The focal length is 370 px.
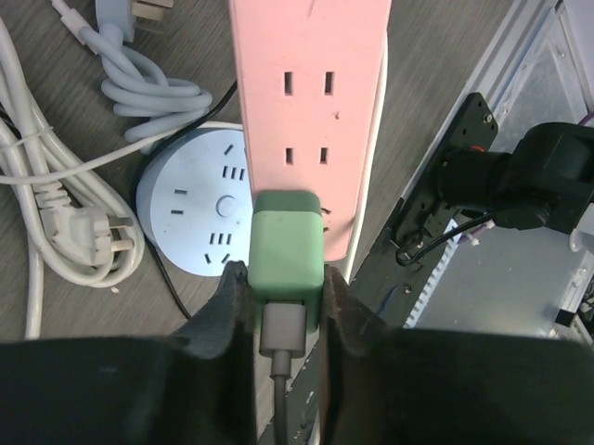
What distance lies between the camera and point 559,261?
631 mm

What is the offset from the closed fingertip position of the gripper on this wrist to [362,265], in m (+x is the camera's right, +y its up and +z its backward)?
(0.069, -0.024, -0.221)

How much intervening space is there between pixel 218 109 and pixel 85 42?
7.4 centimetres

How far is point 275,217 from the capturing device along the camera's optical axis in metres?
0.128

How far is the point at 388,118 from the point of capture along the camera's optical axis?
352 mm

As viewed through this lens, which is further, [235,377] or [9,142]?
[9,142]

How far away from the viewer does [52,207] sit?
19.3 cm

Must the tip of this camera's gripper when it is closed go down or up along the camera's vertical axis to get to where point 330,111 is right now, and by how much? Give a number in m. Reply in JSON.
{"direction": "up", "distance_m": 0.054}

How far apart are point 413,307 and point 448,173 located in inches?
6.28

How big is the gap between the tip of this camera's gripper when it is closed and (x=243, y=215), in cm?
11.0

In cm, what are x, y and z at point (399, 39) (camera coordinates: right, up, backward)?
(9.6, 17.5, -34.1)

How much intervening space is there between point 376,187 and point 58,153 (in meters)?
0.265

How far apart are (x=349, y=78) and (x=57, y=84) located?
0.610ft

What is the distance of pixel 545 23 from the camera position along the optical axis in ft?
1.530

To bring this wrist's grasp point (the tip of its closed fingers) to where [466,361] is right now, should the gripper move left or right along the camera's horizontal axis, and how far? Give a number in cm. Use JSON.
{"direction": "right", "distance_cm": 1.8}

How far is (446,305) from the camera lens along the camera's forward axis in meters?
0.468

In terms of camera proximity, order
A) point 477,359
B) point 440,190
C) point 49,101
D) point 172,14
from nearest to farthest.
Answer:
point 477,359 → point 49,101 → point 172,14 → point 440,190

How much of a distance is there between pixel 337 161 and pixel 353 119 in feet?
0.056

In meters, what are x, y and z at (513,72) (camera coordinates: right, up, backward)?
(0.269, 0.190, -0.450)

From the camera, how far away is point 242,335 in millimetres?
86

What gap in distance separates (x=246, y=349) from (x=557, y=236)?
2.244 feet

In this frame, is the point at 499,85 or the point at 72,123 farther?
the point at 499,85

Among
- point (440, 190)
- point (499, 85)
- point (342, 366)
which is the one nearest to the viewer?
point (342, 366)

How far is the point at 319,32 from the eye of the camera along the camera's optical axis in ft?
0.322

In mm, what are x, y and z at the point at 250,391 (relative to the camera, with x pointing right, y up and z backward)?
(-13, -47, -102)

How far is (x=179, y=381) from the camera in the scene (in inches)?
1.85

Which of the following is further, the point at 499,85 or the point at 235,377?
the point at 499,85
